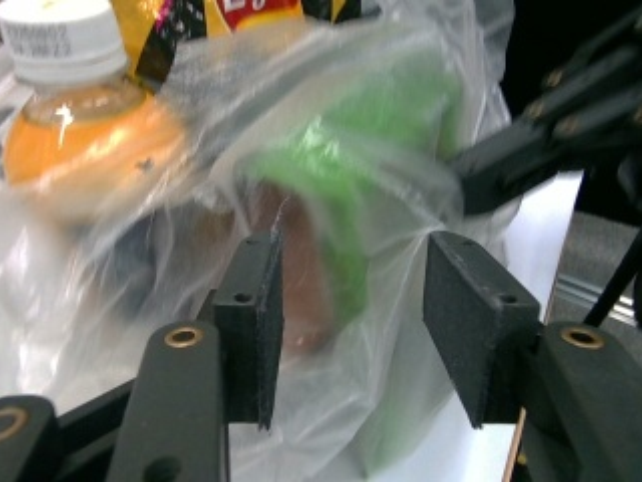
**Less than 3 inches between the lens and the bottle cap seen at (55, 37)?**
no

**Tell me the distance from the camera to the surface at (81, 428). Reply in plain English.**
I'd estimate 2.5 inches.

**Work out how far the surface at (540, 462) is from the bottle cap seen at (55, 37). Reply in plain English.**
I'd say 5.7 inches.

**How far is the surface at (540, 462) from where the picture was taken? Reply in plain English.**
Around 2.6 inches.

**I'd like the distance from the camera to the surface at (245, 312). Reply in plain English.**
2.9 inches or so.

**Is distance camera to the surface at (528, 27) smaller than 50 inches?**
yes

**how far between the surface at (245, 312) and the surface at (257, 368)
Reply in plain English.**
0.4 inches

